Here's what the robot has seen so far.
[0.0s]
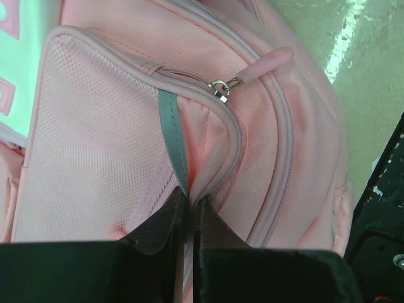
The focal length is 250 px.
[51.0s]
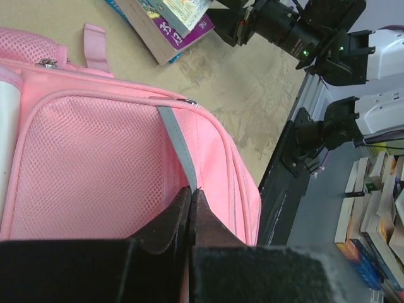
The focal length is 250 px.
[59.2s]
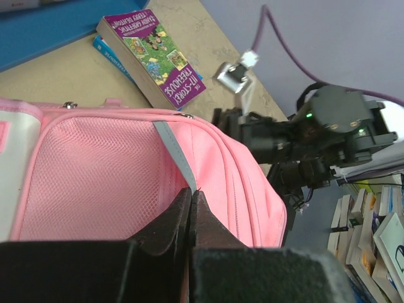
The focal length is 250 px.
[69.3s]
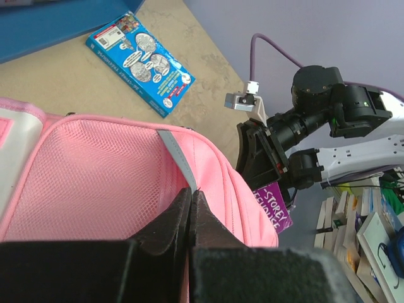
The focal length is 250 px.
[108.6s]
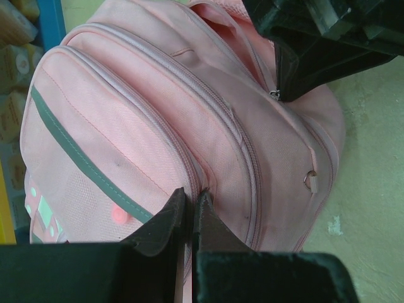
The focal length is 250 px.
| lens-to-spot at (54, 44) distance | 445 millimetres. |
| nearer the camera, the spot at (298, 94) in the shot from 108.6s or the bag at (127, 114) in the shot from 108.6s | The bag at (127, 114) in the shot from 108.6s. |
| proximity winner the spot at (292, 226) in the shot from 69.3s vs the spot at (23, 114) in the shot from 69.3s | The spot at (23, 114) in the shot from 69.3s. |
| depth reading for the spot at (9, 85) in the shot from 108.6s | 433 millimetres. |
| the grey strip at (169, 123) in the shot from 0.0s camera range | 126 millimetres. |
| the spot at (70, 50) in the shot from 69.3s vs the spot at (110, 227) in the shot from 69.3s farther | The spot at (70, 50) in the shot from 69.3s. |
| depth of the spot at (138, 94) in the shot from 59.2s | 470 millimetres. |
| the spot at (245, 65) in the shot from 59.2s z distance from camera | 302 millimetres. |
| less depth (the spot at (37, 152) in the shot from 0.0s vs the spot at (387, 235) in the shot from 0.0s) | The spot at (37, 152) in the shot from 0.0s. |
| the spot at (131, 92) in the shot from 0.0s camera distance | 130 millimetres. |
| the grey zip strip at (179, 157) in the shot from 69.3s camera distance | 159 millimetres. |
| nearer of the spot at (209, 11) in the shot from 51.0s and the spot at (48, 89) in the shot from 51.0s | The spot at (48, 89) in the shot from 51.0s. |
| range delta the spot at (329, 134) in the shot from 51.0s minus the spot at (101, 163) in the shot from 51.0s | 344 millimetres. |
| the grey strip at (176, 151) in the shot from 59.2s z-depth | 167 millimetres. |
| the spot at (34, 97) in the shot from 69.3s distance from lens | 349 millimetres. |
